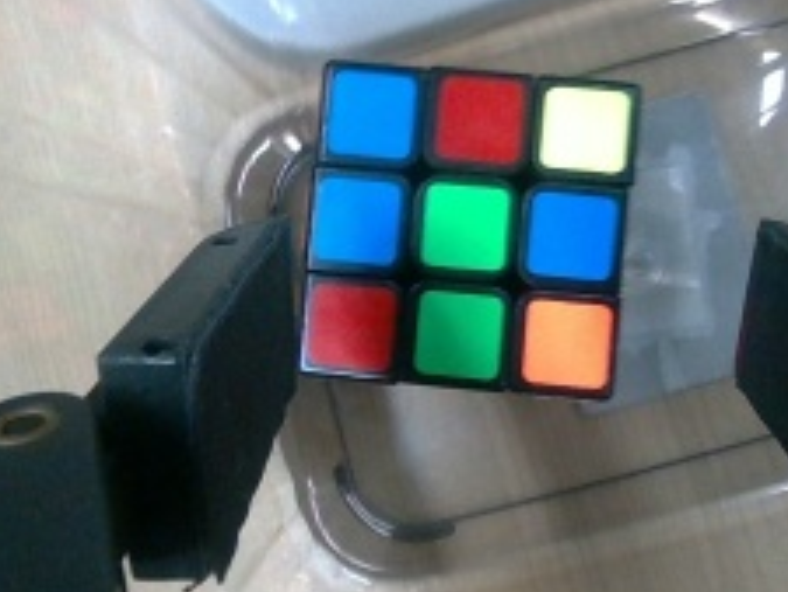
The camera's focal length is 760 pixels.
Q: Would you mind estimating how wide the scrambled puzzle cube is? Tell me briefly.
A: Around 51 mm, I'd say.
